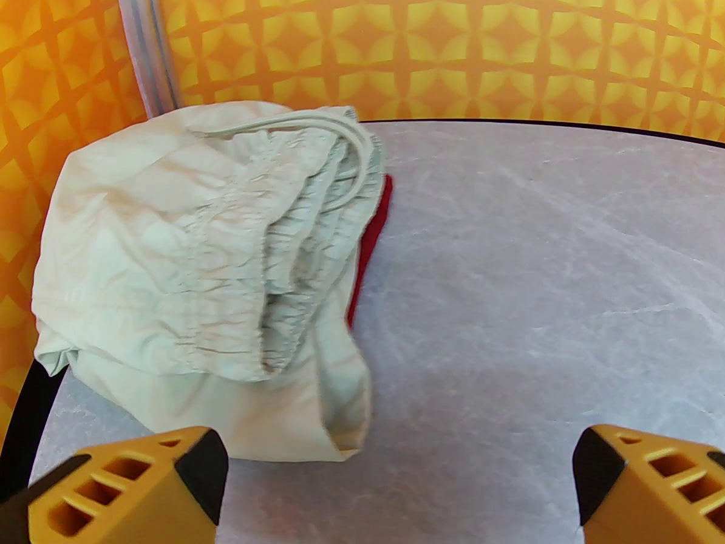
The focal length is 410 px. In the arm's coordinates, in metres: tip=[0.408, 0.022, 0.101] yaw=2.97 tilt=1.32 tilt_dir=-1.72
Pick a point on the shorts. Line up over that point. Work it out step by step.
Shorts: pixel (187, 262)
Where the gripper would land: (386, 506)
Gap right in the image ≈ -0.085 m
Gap up in the image ≈ 0.088 m
Image right, in the arm's axes = (cos(yaw), sin(yaw)) = (cos(2.97), sin(2.97)) = (-0.985, 0.171)
Image up, in the arm's axes = (-sin(yaw), cos(yaw)) = (-0.171, -0.985)
Move = gap right × image right + gap up × image up = -0.085 × (-0.985, 0.171) + 0.088 × (-0.171, -0.985) = (0.069, -0.101) m
Target = tip + move = (0.408, 0.022) + (0.069, -0.101) = (0.477, -0.079) m
Distance to move = √(0.069² + (-0.101)²) = 0.122 m
Already lined up (within 0.02 m)? 0.122 ≥ 0.02, so no
